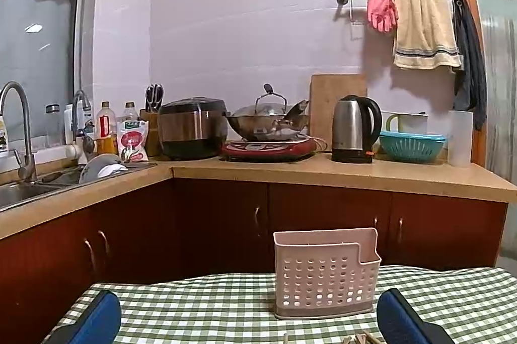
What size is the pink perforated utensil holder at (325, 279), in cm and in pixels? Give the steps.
Physical span ≈ 15.8 cm
Edges: (325, 229), (329, 317)
Apparent span = √((329 - 325)² + (317 - 229)²) = 88 px
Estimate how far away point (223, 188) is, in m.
1.004
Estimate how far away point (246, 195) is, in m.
0.976
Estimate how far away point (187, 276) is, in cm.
117.7
